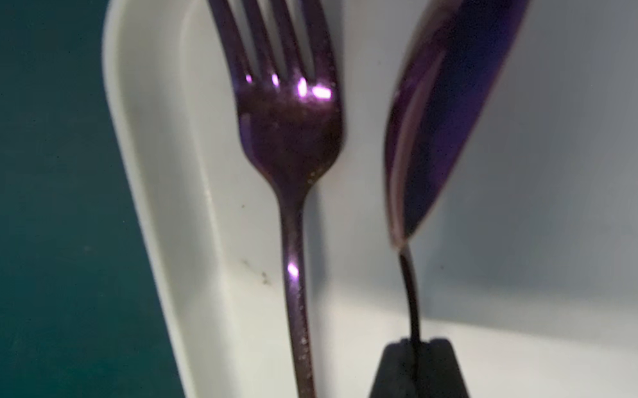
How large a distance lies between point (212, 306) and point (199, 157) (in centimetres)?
4.0

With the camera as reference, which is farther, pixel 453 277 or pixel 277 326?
pixel 277 326

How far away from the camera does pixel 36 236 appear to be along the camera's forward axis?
14.5 cm

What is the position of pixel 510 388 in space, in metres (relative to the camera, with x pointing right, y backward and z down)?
(0.050, -0.111, 0.045)

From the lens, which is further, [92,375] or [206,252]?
[92,375]

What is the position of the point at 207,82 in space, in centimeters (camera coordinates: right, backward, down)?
(-2.4, -10.1, -2.5)

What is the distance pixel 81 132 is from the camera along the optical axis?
0.407 ft

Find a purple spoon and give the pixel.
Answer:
[463,64]

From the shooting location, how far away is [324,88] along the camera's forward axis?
0.089 meters

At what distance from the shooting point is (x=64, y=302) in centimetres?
15.4

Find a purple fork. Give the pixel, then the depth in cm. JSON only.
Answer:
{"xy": [287, 123], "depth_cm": 9.3}

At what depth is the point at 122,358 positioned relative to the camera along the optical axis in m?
0.156

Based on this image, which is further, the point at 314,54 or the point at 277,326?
the point at 277,326

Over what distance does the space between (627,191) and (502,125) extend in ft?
0.096

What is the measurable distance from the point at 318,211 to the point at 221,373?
0.190 ft

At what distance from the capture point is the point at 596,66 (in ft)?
0.236

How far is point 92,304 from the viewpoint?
0.150 metres

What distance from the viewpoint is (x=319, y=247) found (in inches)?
4.42
